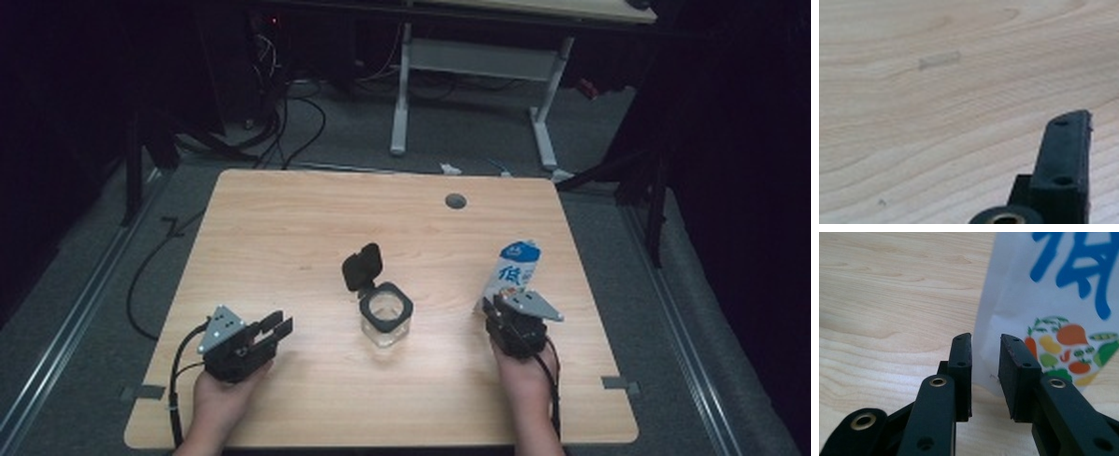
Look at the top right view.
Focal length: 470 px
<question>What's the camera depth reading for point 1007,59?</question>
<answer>25 cm</answer>
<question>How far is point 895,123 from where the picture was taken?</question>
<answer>21 cm</answer>
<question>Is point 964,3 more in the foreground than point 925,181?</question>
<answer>No</answer>
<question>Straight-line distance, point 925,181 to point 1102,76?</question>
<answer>11 cm</answer>
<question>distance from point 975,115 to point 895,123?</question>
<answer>3 cm</answer>
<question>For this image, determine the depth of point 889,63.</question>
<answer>25 cm</answer>
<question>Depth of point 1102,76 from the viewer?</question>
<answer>24 cm</answer>
